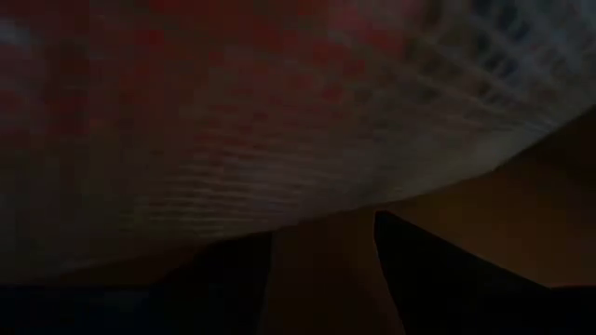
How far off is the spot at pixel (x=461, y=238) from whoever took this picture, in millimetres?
Close to 126 mm.
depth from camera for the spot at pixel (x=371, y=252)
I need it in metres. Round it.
Roughly 0.12 m from the viewpoint.
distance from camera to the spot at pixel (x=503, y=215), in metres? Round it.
About 0.13 m from the camera.
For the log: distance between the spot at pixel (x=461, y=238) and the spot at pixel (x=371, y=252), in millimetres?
About 41 mm, straight-line.
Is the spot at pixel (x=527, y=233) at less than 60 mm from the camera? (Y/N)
N.
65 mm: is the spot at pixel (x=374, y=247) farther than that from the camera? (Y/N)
Y.
